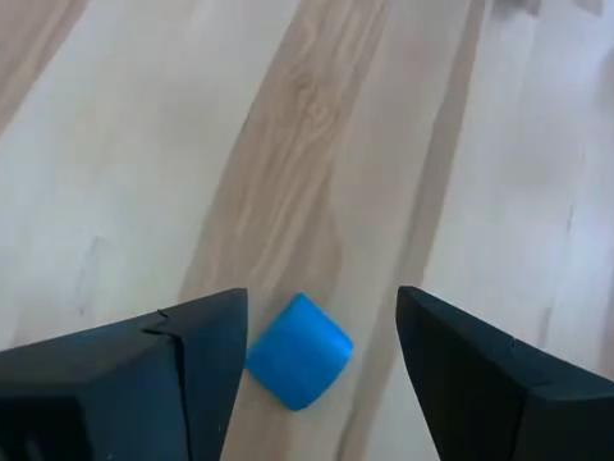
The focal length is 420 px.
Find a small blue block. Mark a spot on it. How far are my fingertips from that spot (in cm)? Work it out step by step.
Where the fingertips would meet: at (322, 307), depth: about 11.0 cm
Small blue block: at (299, 350), depth: about 15.8 cm
Ahead = object depth - fingertip depth = 15.8 - 11.0 = 4.8 cm
Right of the fingertips: about -0.4 cm
Down from the fingertips: about 2.5 cm
Total distance = sqrt(ahead^2 + right^2 + down^2) = sqrt(4.8^2 + (-0.4)^2 + 2.5^2) = 5.4 cm
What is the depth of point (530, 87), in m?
0.238
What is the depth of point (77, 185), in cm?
17.0
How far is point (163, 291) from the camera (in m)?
0.168
